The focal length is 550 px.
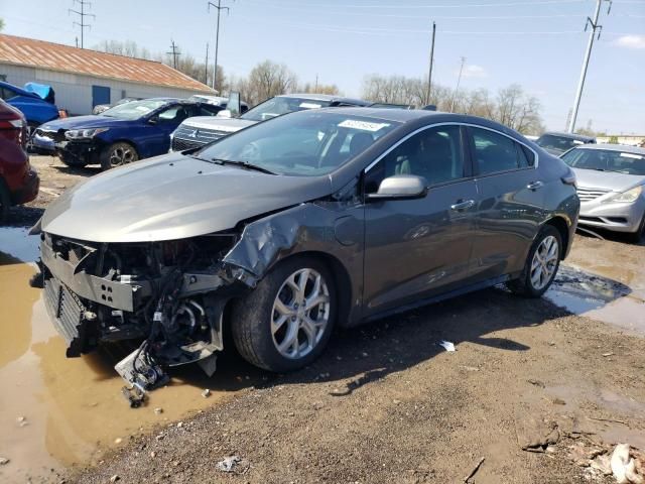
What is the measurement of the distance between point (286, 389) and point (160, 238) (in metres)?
1.15

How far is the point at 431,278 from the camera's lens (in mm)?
4176

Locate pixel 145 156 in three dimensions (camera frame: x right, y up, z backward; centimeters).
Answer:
(-347, 167, -1073)

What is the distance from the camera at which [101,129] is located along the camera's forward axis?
1016 cm

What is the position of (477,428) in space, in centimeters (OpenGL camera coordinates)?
(87, -105, -309)

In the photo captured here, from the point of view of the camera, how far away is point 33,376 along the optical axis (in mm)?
3230

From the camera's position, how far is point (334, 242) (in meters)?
3.39

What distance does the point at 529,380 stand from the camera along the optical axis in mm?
3768

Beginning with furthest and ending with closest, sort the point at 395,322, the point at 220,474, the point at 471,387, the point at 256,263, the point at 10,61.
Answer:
the point at 10,61 → the point at 395,322 → the point at 471,387 → the point at 256,263 → the point at 220,474

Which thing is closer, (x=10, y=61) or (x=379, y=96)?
(x=10, y=61)

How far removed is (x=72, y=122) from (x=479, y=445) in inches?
389

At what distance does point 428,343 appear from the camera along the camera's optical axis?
4160 millimetres

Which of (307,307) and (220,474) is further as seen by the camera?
(307,307)

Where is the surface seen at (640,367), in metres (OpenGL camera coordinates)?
(2.48, -0.98, -4.27)

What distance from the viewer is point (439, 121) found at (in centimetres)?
435

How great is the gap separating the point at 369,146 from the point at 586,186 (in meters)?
7.20

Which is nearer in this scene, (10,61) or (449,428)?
(449,428)

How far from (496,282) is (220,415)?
2.97m

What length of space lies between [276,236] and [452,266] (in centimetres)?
178

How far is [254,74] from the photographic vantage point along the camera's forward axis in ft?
231

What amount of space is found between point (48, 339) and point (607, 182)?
9226 mm

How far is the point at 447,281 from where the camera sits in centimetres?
436

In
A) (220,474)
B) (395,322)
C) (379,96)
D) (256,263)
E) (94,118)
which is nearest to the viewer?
(220,474)
